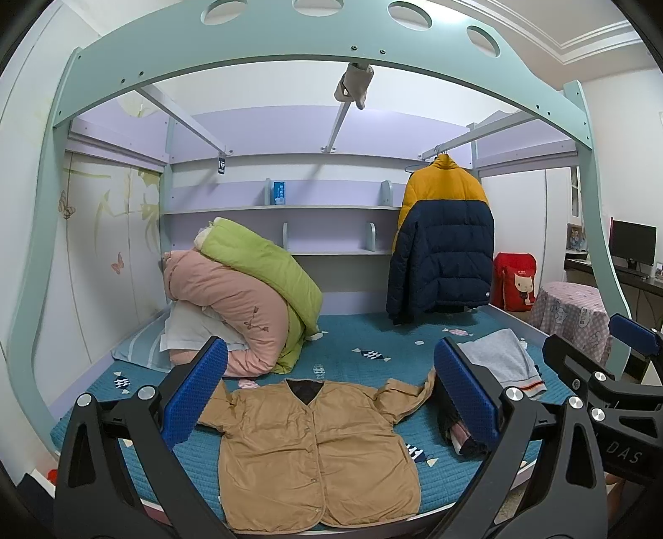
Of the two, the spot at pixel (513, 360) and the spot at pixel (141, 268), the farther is the spot at pixel (141, 268).
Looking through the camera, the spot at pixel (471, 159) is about 1.35 meters away.
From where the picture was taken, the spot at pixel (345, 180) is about 1.34 meters away.
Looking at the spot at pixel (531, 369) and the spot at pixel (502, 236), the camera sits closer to the spot at pixel (531, 369).
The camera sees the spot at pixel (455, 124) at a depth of 1.30 meters.
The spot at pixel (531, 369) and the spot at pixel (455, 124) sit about 1.45 meters from each other.
